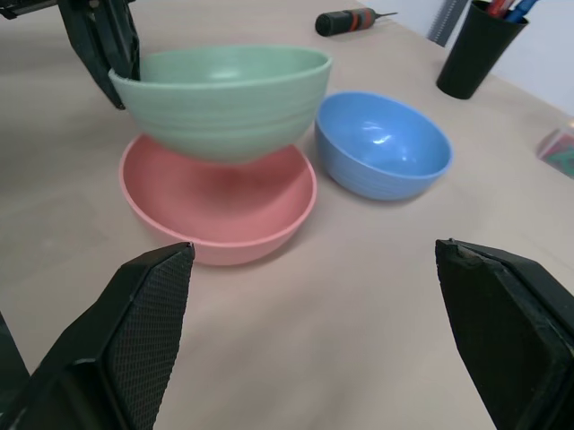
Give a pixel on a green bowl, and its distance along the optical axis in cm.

column 225, row 99, 18.4 centimetres

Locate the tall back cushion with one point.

I'd need a view that shows the tall back cushion, and this one doesn't.

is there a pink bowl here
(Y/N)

Y

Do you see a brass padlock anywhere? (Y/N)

N

